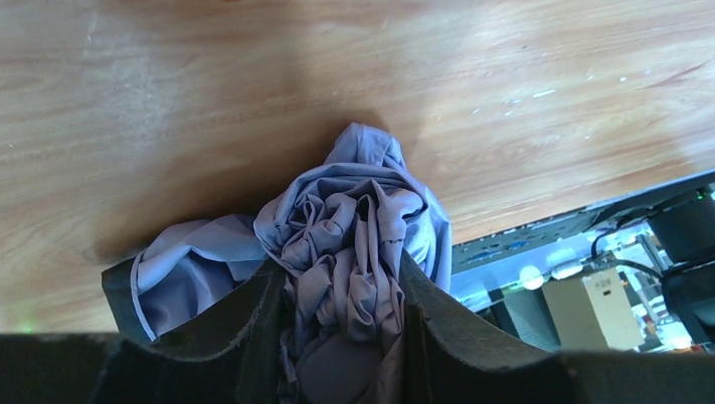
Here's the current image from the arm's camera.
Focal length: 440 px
If I'm looking through this camera, how far away is the surface at (291, 121), in cm? Tell me briefly.
Roughly 12.0 cm from the viewpoint.
For this image, determine the depth of the surface at (591, 148). I need it in cm. Tell me briefly.
Roughly 24.0 cm.
Depth estimate for the surface at (182, 279), please. I need it in cm. Tell me briefly.
15.1 cm.
